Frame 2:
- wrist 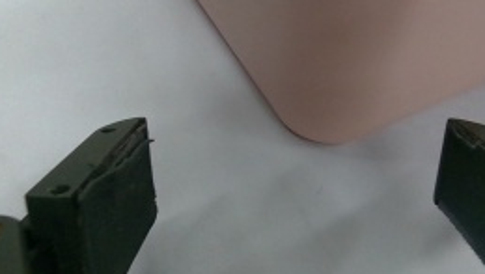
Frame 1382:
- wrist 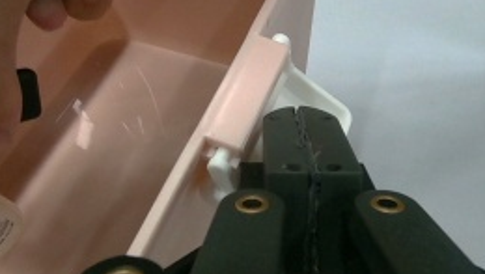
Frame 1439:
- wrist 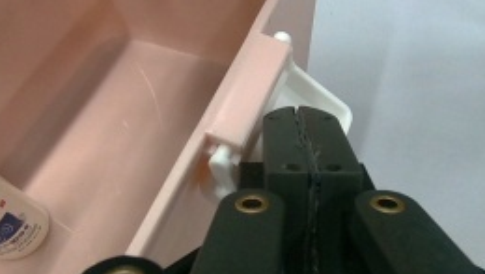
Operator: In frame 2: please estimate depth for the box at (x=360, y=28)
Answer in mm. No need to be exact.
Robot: Roughly 95 millimetres
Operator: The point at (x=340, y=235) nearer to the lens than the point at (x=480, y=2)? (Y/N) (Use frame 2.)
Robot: N
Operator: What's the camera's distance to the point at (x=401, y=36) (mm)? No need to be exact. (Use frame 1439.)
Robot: Roughly 268 millimetres
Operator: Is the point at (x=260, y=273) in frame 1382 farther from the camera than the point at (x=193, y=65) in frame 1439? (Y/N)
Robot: N
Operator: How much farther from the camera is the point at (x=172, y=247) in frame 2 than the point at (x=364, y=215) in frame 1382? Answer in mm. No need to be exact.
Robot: 47 millimetres
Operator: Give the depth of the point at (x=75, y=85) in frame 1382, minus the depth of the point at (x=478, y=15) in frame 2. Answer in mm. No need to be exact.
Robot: 164 millimetres
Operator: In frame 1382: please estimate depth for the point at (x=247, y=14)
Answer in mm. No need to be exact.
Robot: Roughly 222 millimetres
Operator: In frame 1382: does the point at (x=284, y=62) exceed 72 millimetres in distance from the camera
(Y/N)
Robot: Y
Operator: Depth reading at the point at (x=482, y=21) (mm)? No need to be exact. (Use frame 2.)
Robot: Roughly 108 millimetres
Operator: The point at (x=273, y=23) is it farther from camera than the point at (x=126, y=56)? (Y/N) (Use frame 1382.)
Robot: N
